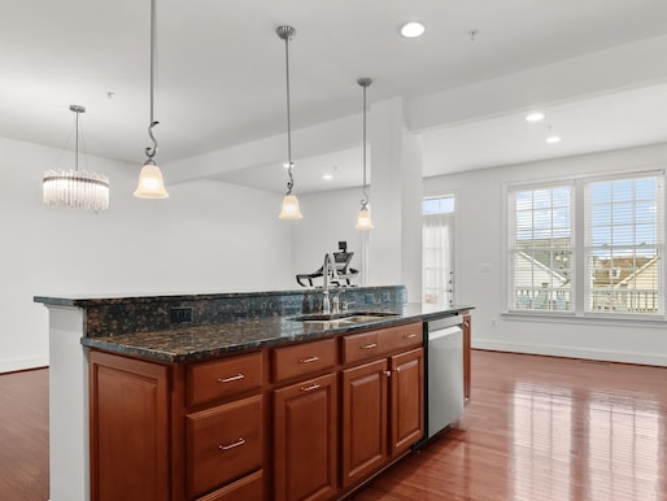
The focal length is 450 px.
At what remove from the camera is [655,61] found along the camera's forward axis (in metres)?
3.21

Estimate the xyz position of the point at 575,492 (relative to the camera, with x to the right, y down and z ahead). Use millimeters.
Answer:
(1325, 1326, 2372)

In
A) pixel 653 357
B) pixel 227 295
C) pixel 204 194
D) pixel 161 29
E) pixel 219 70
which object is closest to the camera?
pixel 227 295

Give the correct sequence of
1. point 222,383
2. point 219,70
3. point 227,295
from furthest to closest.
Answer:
1. point 219,70
2. point 227,295
3. point 222,383

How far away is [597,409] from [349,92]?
141 inches

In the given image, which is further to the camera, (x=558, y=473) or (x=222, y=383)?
(x=558, y=473)

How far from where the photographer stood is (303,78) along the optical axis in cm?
396

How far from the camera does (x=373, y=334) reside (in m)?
2.49

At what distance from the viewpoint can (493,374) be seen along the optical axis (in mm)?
5170

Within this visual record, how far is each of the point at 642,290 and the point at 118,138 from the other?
22.6ft

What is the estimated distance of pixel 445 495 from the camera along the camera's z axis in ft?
7.79

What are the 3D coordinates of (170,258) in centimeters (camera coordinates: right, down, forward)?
(-260, 15, 729)

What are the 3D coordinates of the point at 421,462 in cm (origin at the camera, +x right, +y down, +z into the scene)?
(56, 137, 282)

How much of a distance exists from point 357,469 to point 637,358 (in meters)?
4.99

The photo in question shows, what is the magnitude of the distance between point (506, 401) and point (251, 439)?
3.10 meters

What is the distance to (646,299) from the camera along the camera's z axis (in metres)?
5.68

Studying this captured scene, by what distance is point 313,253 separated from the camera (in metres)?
9.19

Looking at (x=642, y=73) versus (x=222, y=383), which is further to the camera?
(x=642, y=73)

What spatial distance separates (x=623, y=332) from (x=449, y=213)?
3013mm

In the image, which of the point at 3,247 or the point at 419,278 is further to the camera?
the point at 3,247

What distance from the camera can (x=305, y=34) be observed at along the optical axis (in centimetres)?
325

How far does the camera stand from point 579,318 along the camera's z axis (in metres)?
6.06

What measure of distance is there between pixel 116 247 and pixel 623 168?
7046mm
